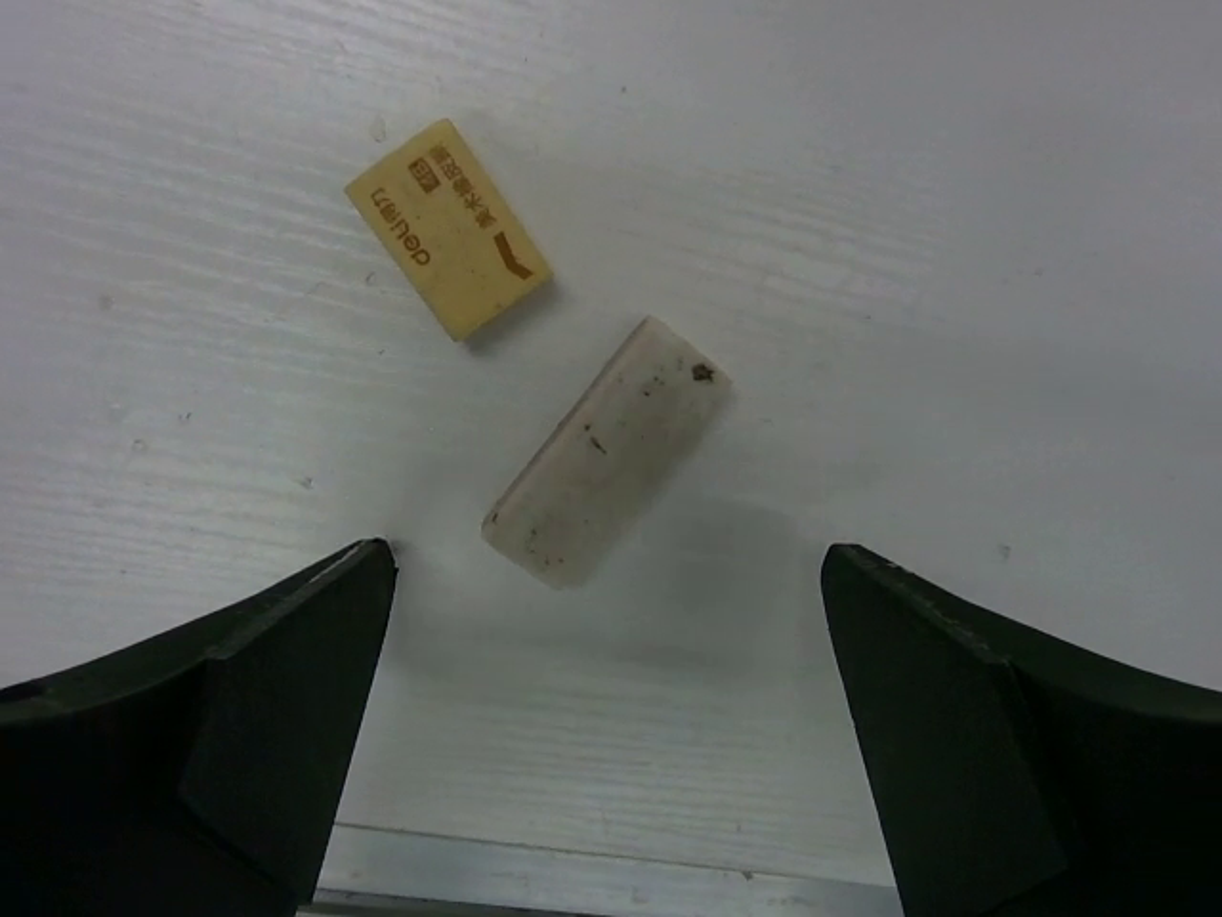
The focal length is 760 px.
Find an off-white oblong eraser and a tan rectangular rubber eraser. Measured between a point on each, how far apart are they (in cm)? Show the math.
Off-white oblong eraser: pixel (652, 402), depth: about 14.4 cm
Tan rectangular rubber eraser: pixel (430, 201), depth: about 12.9 cm
Offset in the image plane: about 5.2 cm
Depth offset = 14.4 - 12.9 = 1.5 cm
Straight-line distance = sqrt(offset in the image plane^2 + depth offset^2) = sqrt(5.2^2 + 1.5^2) = 5.4 cm
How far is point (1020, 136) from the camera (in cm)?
14.7
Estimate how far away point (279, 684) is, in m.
0.100
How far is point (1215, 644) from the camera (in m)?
0.180
